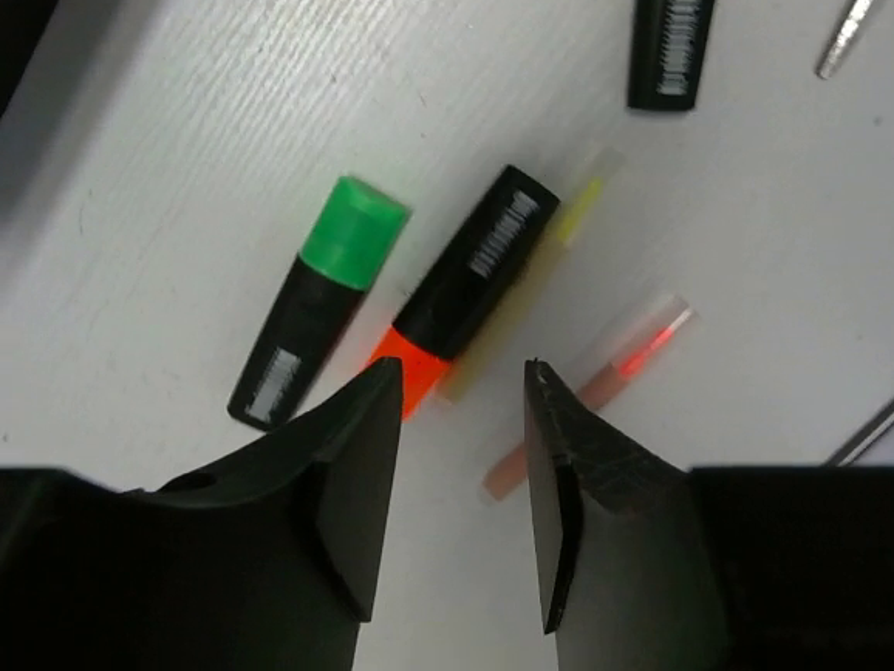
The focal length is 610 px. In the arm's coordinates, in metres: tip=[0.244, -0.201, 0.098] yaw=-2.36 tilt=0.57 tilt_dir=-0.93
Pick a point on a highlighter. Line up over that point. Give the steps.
Highlighter: at (483, 260)
Where the gripper would land: (451, 289)
Gap right in the image ≈ 0.011 m
Gap up in the image ≈ 0.011 m
Image right, in the arm's axes = (cos(yaw), sin(yaw)) = (cos(-2.36), sin(-2.36)) = (-0.710, -0.704)
Image up, in the arm's axes = (-sin(yaw), cos(yaw)) = (0.704, -0.710)
Move = gap right × image right + gap up × image up = 0.011 × (-0.710, -0.704) + 0.011 × (0.704, -0.710) = (0.000, -0.016) m
Target = tip + move = (0.244, -0.201) + (0.000, -0.016) = (0.244, -0.217) m
Length of the move = √(0.000² + (-0.016)²) = 0.016 m
Lined up to begin with (within 0.02 m)? 0.016 < 0.02, so yes
